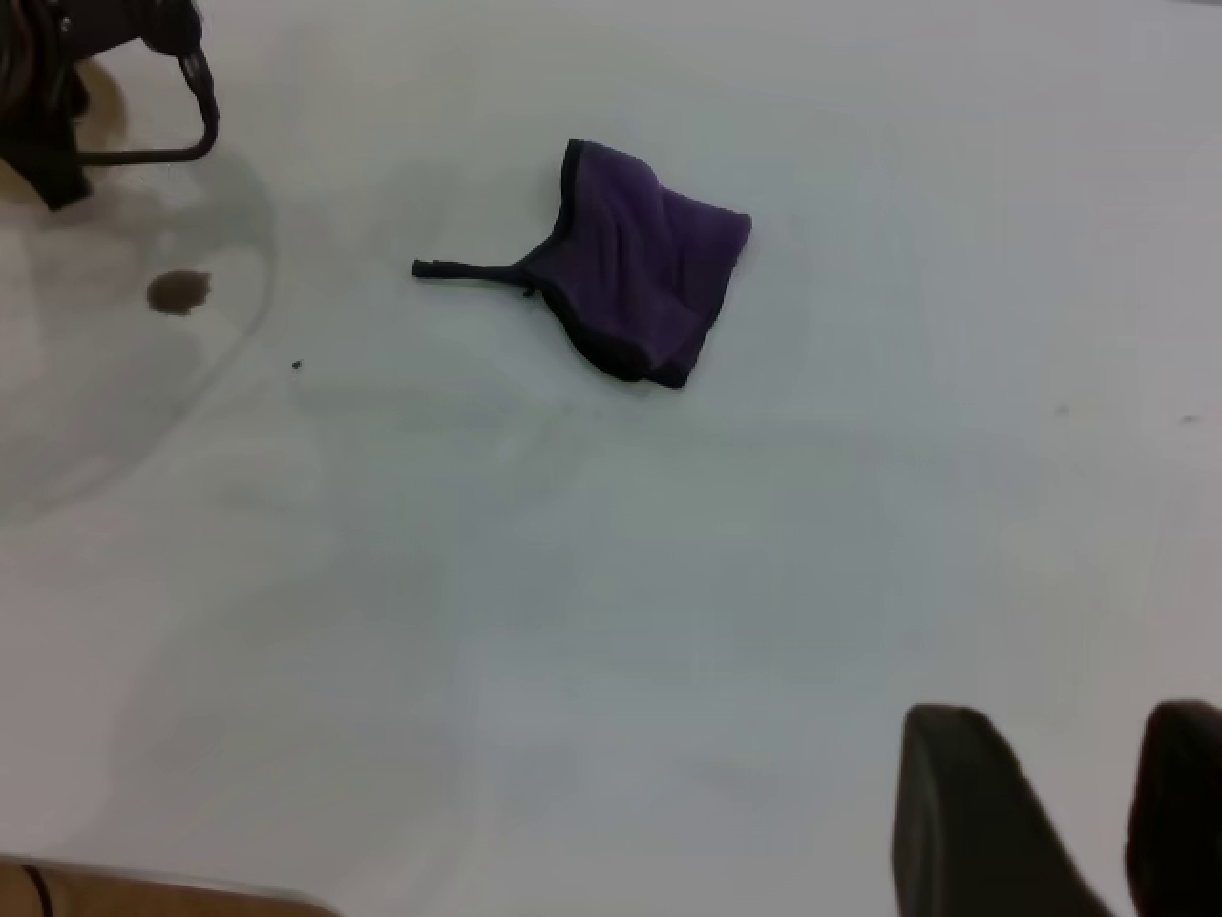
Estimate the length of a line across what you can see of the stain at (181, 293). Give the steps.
Real size ≈ 3.3 cm
Endpoints: (146, 293), (209, 293)
Size in pixels = 209 - 146 = 63 px
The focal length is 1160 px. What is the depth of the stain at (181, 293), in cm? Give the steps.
Depth = focal length · real size / size in pixels = 1160 · 3.3 / 63 = 60.8 cm
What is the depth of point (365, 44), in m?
0.717
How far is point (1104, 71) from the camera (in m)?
0.700
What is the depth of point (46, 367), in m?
0.590
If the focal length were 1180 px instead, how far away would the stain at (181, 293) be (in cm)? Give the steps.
Depth = focal length · real size / size in pixels = 1180 · 3.3 / 63 = 61.8 cm
